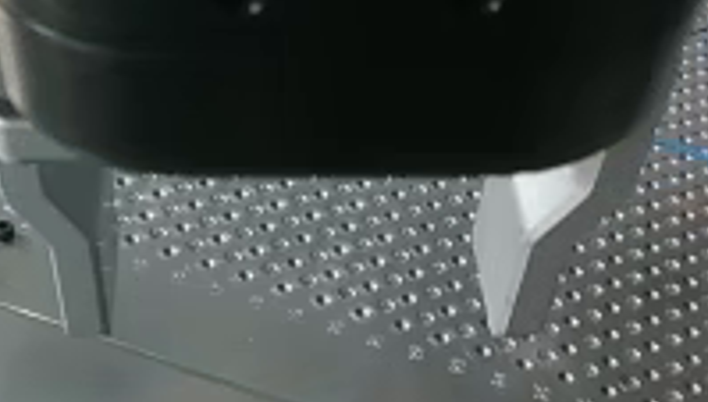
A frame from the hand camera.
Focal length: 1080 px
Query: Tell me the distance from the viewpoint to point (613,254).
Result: about 60.7 centimeters
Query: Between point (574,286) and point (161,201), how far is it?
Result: about 21.9 centimeters
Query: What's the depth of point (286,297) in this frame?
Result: about 52.2 centimeters
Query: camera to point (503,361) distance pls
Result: about 52.4 centimeters
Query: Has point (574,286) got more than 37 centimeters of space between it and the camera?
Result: yep
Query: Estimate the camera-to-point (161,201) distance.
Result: about 55.5 centimeters
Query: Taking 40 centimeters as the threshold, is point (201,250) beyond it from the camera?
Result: yep
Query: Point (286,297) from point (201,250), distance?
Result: about 5.0 centimeters
